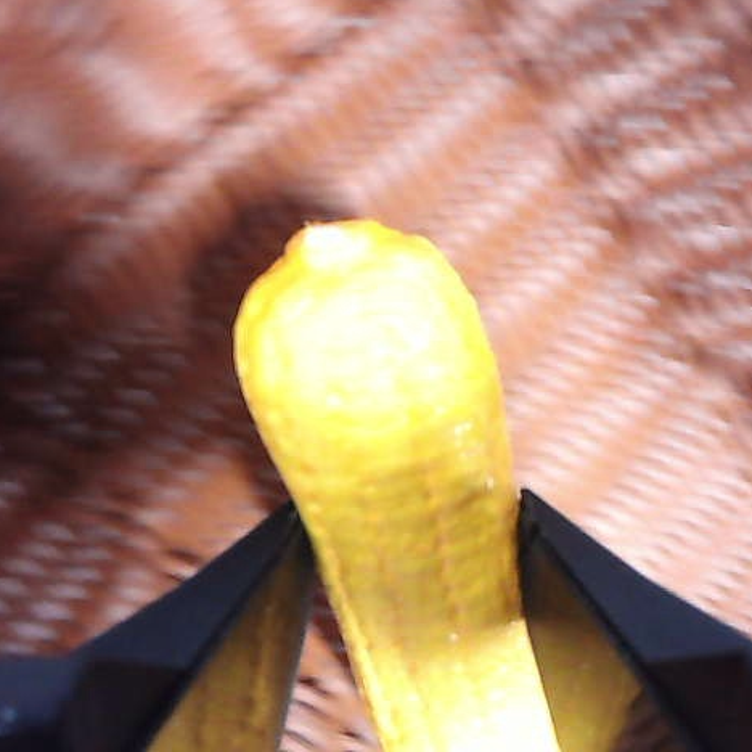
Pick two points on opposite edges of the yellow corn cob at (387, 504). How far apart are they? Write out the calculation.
Physical size: about 4.1 cm
Edges: (307, 531), (510, 463)
Size in pixels = sqrt((510 - 307)^2 + (531 - 463)^2) = 214 px
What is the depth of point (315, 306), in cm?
12.3
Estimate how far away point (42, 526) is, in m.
0.164
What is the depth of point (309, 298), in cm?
12.4
